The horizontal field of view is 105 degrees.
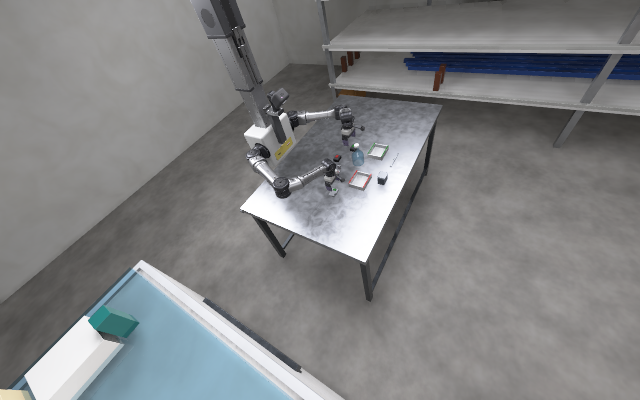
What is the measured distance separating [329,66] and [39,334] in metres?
4.245

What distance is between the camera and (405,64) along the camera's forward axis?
11.139 feet

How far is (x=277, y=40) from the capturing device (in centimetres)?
500.1

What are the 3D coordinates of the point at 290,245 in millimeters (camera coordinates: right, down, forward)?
(-295, 455, 2491)

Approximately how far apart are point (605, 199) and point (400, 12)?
3.098 m

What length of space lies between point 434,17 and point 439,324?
10.991 feet

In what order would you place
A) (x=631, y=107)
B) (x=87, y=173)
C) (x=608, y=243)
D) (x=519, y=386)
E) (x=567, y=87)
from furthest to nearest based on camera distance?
(x=87, y=173)
(x=567, y=87)
(x=631, y=107)
(x=608, y=243)
(x=519, y=386)

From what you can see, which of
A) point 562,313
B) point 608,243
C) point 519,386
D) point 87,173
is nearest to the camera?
point 519,386

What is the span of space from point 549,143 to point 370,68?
2311mm

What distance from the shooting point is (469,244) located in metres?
2.136

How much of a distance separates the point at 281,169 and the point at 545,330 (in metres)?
2.167

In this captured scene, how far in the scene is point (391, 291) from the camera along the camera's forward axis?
2.020 metres

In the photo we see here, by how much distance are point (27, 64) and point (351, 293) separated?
149.58 inches

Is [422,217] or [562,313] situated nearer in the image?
[562,313]

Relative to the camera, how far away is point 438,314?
185.1cm

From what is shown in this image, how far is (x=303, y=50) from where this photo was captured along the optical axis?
5.060m

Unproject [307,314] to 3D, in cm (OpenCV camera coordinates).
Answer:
(-10.2, 93.7, 203.8)

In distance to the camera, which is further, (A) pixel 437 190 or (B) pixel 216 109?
(B) pixel 216 109

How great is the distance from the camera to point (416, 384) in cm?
162.3

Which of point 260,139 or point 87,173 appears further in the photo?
point 87,173

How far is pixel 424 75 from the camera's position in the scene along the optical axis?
3.116 meters

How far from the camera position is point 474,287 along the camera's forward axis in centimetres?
191.7

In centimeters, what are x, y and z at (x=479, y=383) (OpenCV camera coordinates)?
(100.3, 115.4, 156.6)
